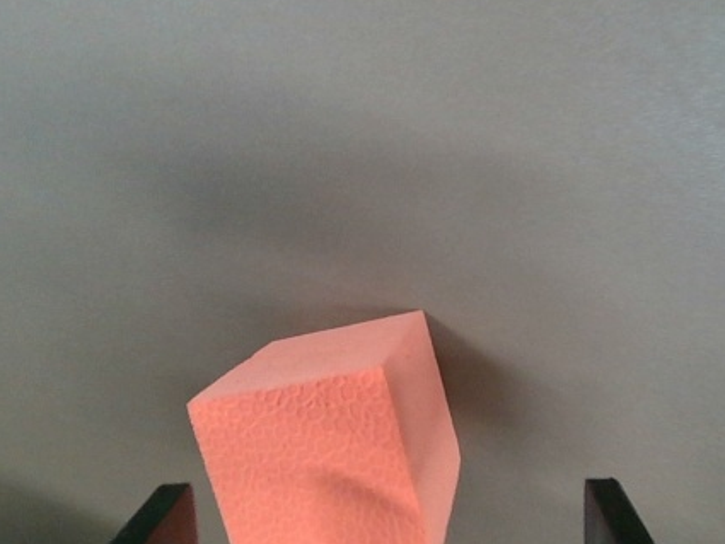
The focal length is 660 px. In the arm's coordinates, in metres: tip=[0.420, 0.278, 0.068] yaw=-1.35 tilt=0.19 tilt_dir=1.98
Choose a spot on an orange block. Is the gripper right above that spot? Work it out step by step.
Orange block: at (326, 473)
Where the gripper would land: (397, 478)
Offset right in the image ~ -0.019 m
Offset up in the image ~ 0.000 m
Image right, in the arm's axes = (cos(yaw), sin(yaw)) = (cos(-1.35), sin(-1.35)) = (0.219, -0.976)
Image up, in the arm's axes = (-sin(yaw), cos(yaw)) = (0.976, 0.219)
Move = offset right * image right + offset up * image up = -0.019 * (0.219, -0.976) + 0.000 * (0.976, 0.219) = (-0.004, 0.019) m
Goal = tip + move = (0.420, 0.278) + (-0.004, 0.019) = (0.416, 0.297) m
Length of the move = sqrt((-0.004)**2 + 0.019**2) = 0.019 m
Lined up (within 0.02 m)? 0.019 < 0.02, so yes
